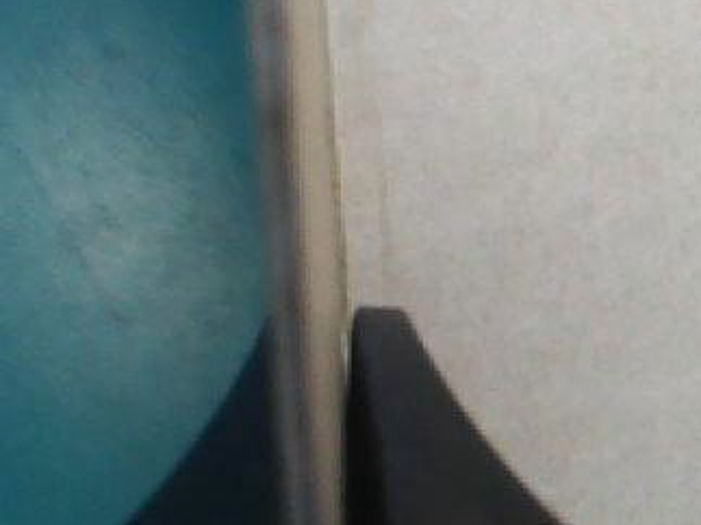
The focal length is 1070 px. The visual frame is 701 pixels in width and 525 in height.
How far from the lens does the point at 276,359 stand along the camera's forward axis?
0.107 metres

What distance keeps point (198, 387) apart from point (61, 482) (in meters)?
0.039

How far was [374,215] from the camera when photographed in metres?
0.204

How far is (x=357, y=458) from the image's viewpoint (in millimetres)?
105

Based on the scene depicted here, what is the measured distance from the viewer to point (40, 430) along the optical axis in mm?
235

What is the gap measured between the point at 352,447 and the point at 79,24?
0.120m

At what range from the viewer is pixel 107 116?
20.5 centimetres

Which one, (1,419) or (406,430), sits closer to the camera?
(406,430)

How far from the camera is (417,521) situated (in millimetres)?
80

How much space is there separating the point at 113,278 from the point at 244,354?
0.030 m

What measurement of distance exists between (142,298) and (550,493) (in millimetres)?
90

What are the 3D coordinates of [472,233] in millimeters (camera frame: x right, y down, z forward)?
(23, -6, 204)

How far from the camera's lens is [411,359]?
0.346 ft

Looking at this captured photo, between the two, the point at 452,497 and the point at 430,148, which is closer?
the point at 452,497

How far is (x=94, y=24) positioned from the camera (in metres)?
0.198

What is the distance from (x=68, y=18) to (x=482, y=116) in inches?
3.14

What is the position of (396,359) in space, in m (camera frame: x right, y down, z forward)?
(0.004, 0.009, 0.105)

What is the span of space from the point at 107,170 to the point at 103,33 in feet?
0.090

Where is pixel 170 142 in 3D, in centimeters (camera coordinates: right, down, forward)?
(-3.5, -2.3, 20.5)

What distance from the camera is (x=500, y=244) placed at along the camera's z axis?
0.205m
